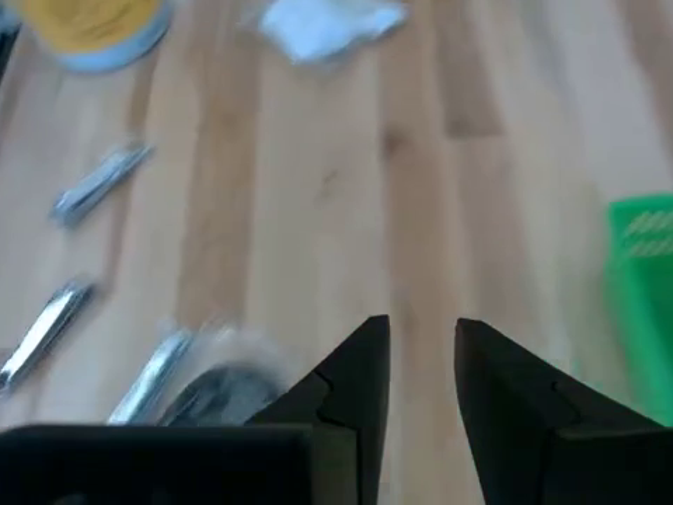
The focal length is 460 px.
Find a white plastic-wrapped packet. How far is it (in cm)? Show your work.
Position in the image: (314, 28)
Edges: (258, 32), (389, 32)
Size in pixels = 389 − 258 = 131 px
Real size ≈ 10.3 cm
Distance = focal length × real size / size in pixels = 460 × 10.3 / 131 = 36.2 cm
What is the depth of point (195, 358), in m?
0.27
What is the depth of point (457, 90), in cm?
31.5
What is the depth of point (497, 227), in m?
0.27
